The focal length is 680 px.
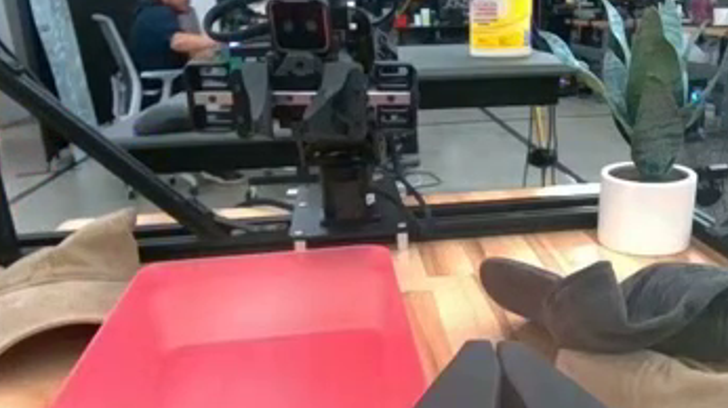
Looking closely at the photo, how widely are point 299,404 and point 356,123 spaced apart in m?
0.225

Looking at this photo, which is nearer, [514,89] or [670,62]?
[670,62]

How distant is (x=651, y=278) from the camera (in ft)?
1.316

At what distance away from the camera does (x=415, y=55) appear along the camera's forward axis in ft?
4.015

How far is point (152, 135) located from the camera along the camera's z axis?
1.095 meters

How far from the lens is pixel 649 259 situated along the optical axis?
2.119 ft

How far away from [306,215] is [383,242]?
0.306 ft

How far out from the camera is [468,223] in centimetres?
75.0

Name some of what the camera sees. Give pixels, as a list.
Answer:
- person [160, 15]

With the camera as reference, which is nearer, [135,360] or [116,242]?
[135,360]

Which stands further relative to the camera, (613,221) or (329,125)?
(613,221)

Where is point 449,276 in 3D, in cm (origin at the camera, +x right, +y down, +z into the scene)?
(8.2, 6.9, 64.1)

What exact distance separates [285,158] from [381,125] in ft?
1.665

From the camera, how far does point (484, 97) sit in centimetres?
107.5

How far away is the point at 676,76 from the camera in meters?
0.597

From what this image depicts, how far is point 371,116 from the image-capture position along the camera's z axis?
22.34 inches

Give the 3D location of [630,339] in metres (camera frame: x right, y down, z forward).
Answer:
(0.149, 0.076, 0.363)

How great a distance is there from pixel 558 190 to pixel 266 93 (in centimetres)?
45.5
